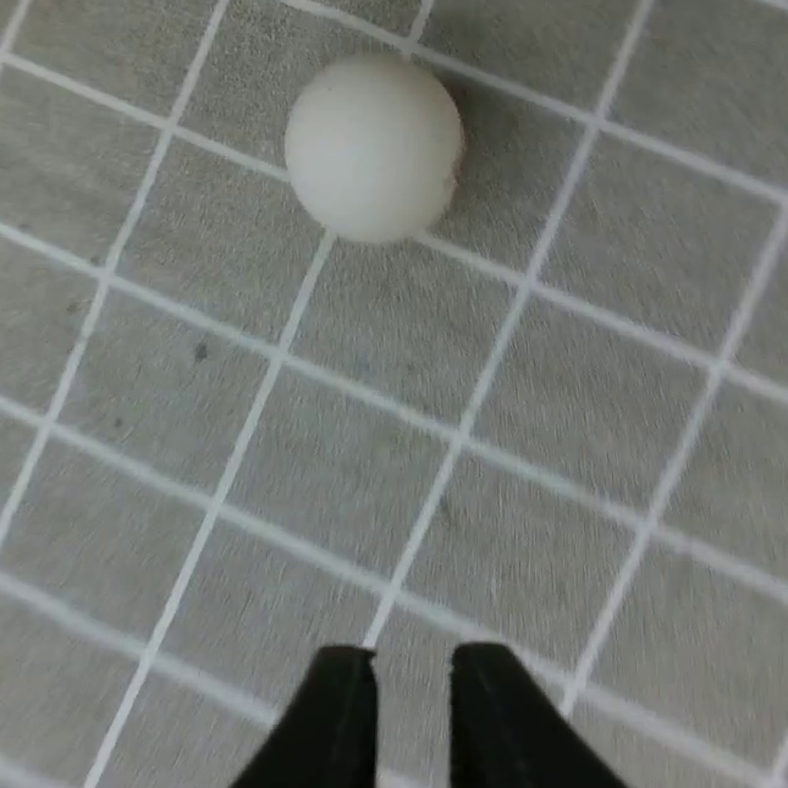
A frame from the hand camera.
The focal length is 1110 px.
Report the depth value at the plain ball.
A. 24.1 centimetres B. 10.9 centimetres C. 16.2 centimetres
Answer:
A. 24.1 centimetres
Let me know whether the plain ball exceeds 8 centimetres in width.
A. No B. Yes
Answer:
A. No
